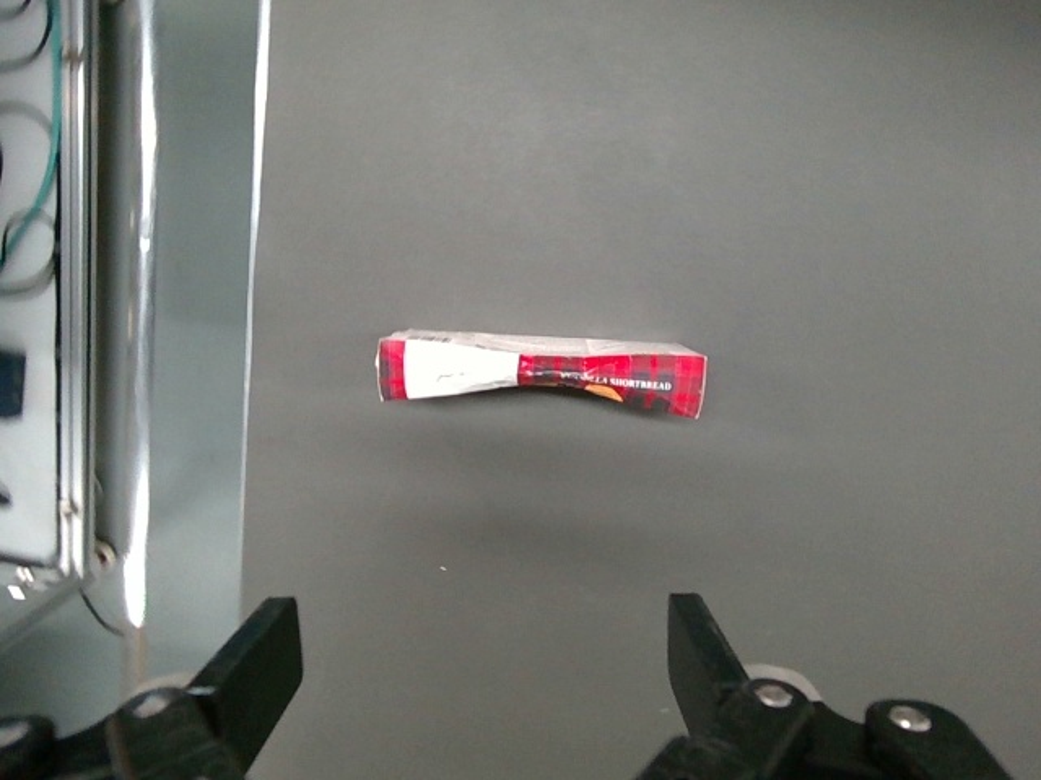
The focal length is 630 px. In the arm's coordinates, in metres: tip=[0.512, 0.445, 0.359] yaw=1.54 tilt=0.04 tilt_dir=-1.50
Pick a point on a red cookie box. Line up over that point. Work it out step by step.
Red cookie box: at (545, 374)
Spot straight below the gripper: (527, 388)
Gap right in the picture ~ 0.016 m
Gap up in the picture ~ 0.027 m
Picture right, in the arm's axes = (cos(yaw), sin(yaw)) = (cos(1.54), sin(1.54)) = (0.031, 1.000)
Picture up, in the arm's axes = (-sin(yaw), cos(yaw)) = (-1.000, 0.031)
Move = gap right * picture right + gap up * picture up = 0.016 * (0.031, 1.000) + 0.027 * (-1.000, 0.031) = (-0.027, 0.017) m
New position = tip + move = (0.512, 0.445) + (-0.027, 0.017) = (0.485, 0.462) m
Length of the move = sqrt((-0.027)**2 + 0.017**2) = 0.032 m
Lined up before the move (within 0.02 m)? 0.032 >= 0.02, so no
